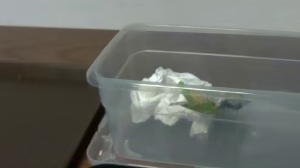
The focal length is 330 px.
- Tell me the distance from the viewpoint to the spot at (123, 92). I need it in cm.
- Approximately 28.8 centimeters.
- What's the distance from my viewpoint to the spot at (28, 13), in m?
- Approximately 0.646 meters.
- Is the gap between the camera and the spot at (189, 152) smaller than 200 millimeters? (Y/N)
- N.
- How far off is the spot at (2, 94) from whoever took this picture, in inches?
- Approximately 17.9 inches.
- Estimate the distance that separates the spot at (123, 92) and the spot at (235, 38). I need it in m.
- Approximately 0.151 meters.
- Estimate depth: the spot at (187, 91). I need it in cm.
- Approximately 27.0 centimeters.
